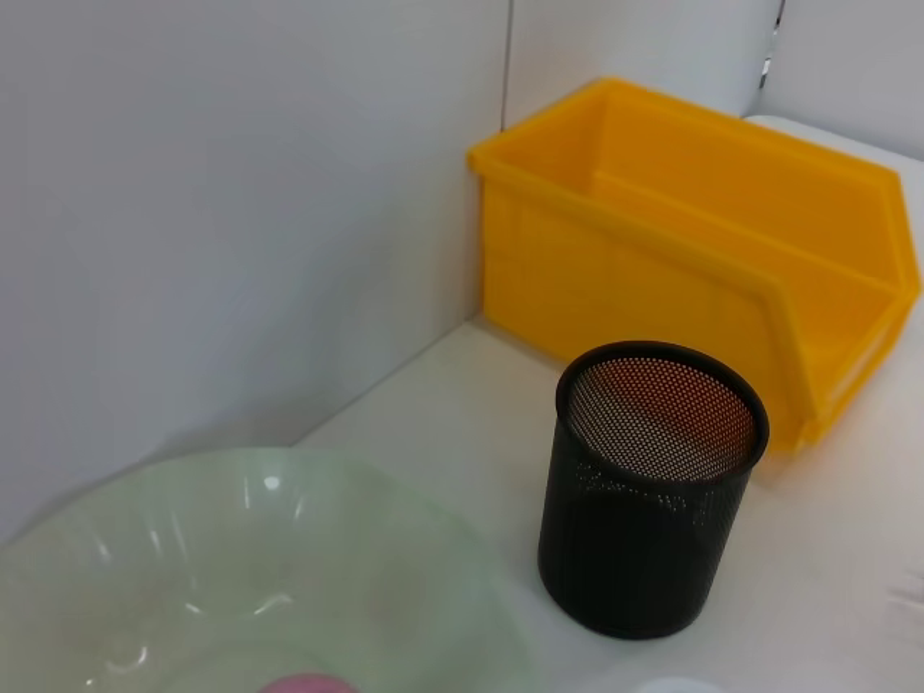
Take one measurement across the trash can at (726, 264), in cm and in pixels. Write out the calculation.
True span: about 25.6 cm
Edges: (471, 160), (899, 335)
Span in pixels = sqrt((899 - 471)^2 + (335 - 160)^2) = 462 px
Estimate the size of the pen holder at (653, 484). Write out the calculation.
True span: about 12.8 cm
Edges: (637, 639), (670, 345)
Span in pixels = sqrt((670 - 637)^2 + (639 - 345)^2) = 296 px
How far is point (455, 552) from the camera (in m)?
0.362
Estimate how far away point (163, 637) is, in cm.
37.4
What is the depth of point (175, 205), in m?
0.342
